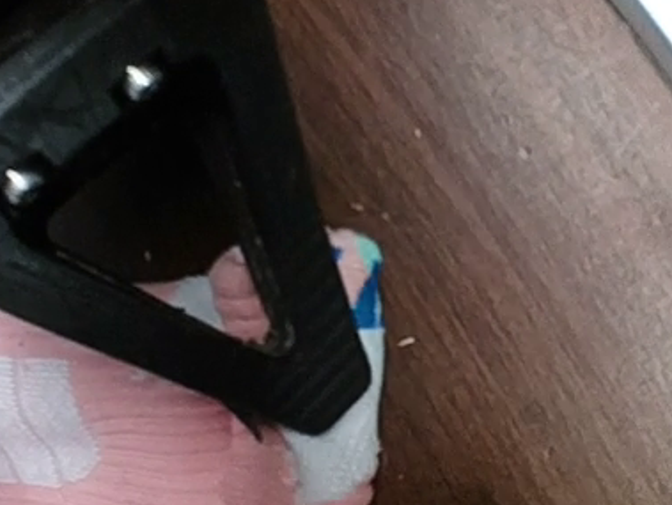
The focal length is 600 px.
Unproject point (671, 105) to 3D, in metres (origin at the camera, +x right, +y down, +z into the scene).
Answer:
(0.069, -0.030, 0.107)

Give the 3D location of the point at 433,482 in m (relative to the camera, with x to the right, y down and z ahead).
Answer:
(0.020, 0.046, 0.114)

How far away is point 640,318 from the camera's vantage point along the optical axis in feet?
0.347

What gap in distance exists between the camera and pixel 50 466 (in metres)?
0.125

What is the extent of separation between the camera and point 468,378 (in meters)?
0.114

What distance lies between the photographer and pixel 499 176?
11.6 centimetres

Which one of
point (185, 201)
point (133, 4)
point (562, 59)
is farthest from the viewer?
point (185, 201)

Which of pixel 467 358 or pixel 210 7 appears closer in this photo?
pixel 210 7

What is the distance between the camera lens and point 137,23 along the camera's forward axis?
7.1cm

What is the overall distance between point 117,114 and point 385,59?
0.227 feet

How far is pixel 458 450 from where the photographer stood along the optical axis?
11.3 cm

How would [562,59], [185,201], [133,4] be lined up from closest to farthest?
[133,4] < [562,59] < [185,201]

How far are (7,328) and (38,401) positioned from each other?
1.8 cm

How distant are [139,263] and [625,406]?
0.366ft

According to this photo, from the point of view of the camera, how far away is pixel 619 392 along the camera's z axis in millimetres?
106

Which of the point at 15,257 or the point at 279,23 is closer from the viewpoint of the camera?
the point at 15,257

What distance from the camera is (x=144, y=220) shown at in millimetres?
138

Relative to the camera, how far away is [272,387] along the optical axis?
9.6 cm

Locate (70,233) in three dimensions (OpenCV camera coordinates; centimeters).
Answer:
(-6.9, -0.5, 14.4)

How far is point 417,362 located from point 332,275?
0.032 m

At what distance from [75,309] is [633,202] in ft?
0.332

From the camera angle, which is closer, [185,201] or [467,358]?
[467,358]
